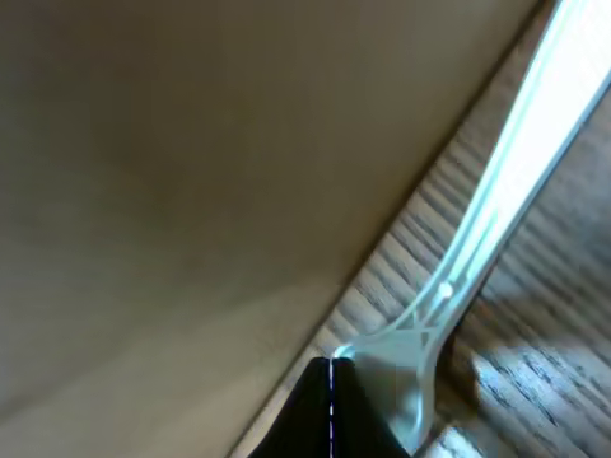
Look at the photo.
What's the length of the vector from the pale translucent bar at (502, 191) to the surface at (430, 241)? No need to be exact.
I'd say 0.02 m.
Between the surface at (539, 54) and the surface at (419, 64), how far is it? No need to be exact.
About 0.02 m.
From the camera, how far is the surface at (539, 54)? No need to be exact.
The surface at (539, 54) sits about 0.07 m away.
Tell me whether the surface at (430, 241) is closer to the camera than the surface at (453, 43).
no
